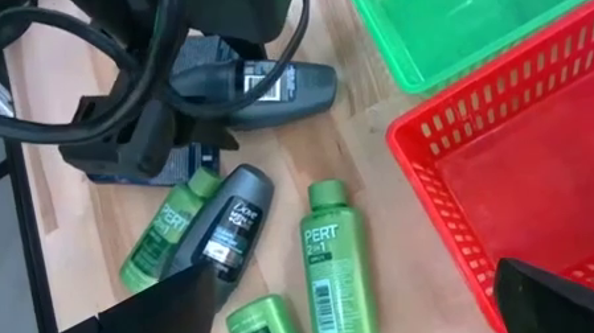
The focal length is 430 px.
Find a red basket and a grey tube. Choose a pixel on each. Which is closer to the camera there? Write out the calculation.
Red basket: at (593, 173), depth: about 22.9 cm
Grey tube: at (229, 220), depth: about 26.6 cm
Compare the depths: 22.9 < 26.6
Closer: red basket
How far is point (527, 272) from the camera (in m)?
0.095
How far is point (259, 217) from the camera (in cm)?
27.8
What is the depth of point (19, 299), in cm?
154.6
